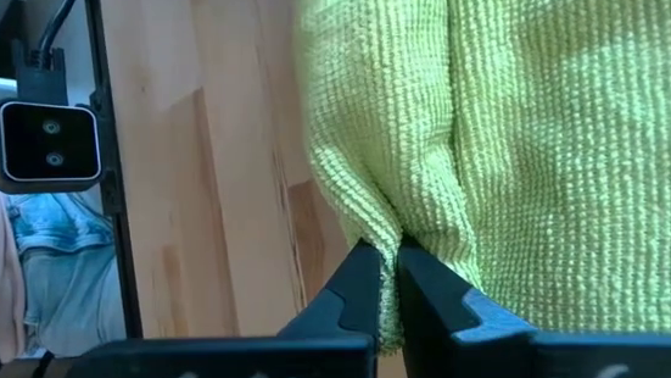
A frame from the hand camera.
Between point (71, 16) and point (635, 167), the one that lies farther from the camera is point (71, 16).
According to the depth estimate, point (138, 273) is 23.2 cm from the camera.
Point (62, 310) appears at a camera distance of 63.9 cm.
